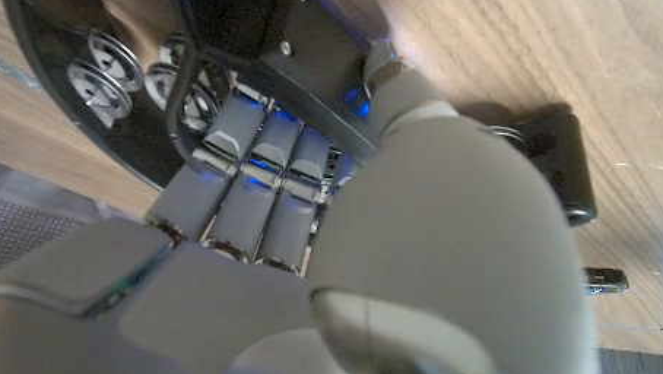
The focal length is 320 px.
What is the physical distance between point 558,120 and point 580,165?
23mm

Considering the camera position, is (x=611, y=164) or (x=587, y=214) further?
(x=611, y=164)

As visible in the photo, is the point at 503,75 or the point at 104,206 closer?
the point at 503,75

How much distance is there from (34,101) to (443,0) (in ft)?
0.947

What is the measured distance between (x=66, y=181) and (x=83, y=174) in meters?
0.061

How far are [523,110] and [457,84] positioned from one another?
1.34 inches

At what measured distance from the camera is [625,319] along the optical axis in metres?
0.409

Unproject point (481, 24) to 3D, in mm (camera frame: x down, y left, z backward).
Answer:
(-57, -56, -128)

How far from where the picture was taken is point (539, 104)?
0.514 ft

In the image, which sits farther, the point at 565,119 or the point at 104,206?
the point at 104,206

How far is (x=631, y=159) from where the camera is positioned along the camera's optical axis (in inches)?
7.05

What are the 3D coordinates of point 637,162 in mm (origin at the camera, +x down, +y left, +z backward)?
(-11, -155, -180)

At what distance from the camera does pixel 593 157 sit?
18.1cm

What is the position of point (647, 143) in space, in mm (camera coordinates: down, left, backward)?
(-19, -148, -168)

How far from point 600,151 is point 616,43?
67 millimetres

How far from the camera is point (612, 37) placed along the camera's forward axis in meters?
0.126

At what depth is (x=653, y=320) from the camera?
394mm

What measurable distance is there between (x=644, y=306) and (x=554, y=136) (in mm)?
331

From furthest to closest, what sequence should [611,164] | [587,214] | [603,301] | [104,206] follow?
[104,206] > [603,301] > [611,164] > [587,214]

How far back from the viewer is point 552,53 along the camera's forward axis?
5.28 inches

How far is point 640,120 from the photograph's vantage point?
15.6 centimetres

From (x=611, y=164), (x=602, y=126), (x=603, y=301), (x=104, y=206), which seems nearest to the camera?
(x=602, y=126)

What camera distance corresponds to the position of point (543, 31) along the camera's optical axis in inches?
5.02
